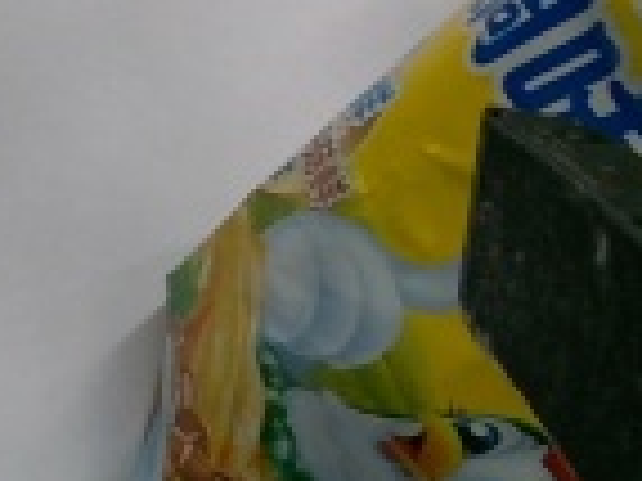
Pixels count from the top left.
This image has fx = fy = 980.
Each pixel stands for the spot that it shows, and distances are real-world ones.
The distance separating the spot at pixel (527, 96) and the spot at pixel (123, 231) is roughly twelve centimetres.
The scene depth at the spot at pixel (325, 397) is seventeen centimetres.
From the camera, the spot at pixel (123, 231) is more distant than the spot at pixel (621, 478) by fifteen centimetres.
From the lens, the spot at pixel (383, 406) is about sixteen centimetres away.
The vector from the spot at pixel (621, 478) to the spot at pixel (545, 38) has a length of nine centimetres.
